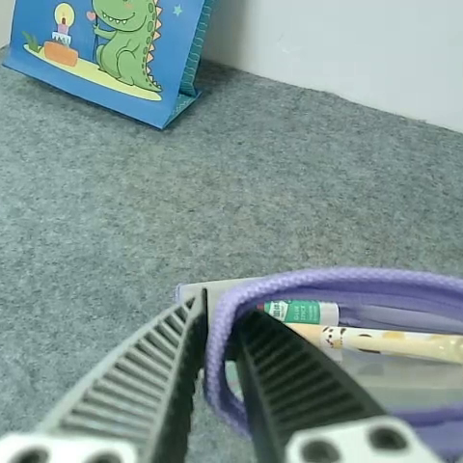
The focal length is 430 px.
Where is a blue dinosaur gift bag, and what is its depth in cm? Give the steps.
Position in the image: (126, 55)
Edge pixels: (11, 38), (197, 65)
Apparent span = √((197 − 11)² + (65 − 38)²) = 188 px
Real span ≈ 19.5 cm
Distance = focal length × real span / apparent span = 430 × 19.5 / 188 = 44.6 cm
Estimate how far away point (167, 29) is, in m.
0.411
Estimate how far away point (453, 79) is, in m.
0.449
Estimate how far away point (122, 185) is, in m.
0.388
